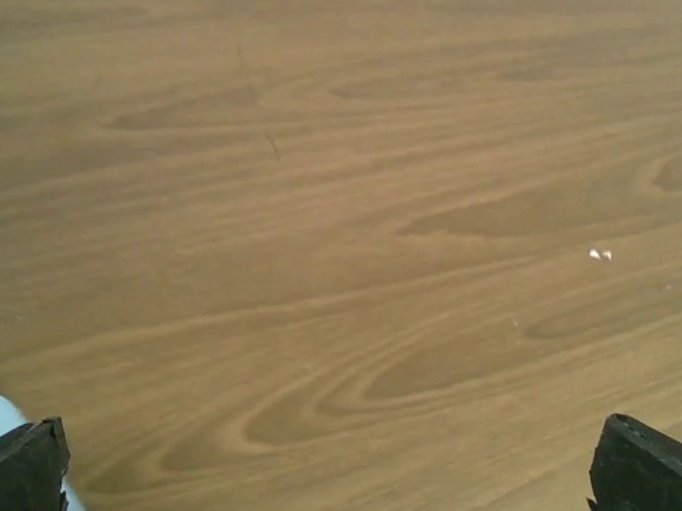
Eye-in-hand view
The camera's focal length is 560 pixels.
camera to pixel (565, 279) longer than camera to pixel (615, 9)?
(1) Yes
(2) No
(2)
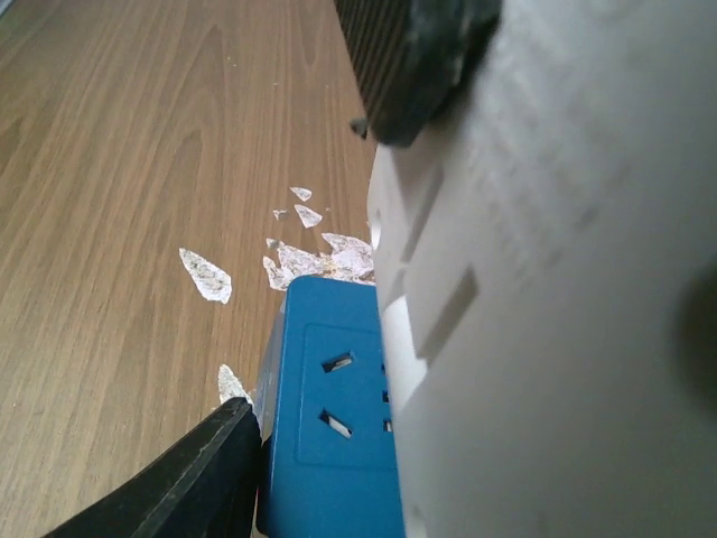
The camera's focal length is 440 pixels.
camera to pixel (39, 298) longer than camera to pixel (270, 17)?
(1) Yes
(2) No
(2)
